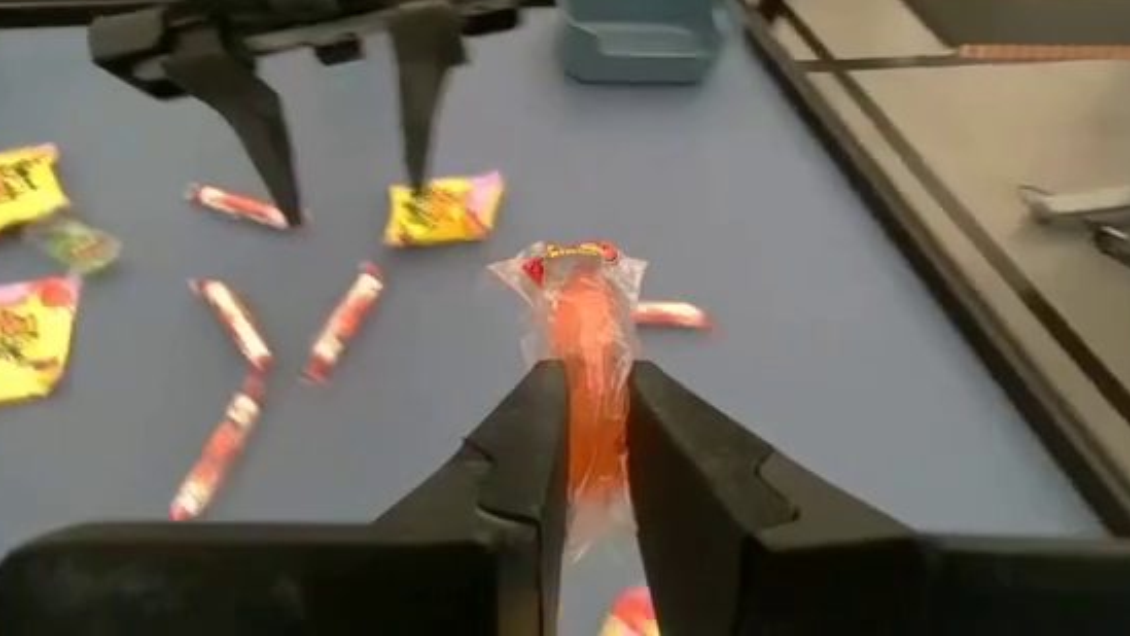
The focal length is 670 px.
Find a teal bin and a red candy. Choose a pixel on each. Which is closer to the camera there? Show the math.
Teal bin: at (639, 9), depth ≈ 62.6 cm
Red candy: at (350, 313), depth ≈ 39.8 cm
Compare the depths: 39.8 < 62.6
Closer to the camera: red candy
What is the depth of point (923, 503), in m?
0.365
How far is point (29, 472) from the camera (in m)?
0.329
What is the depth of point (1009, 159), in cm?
201.3
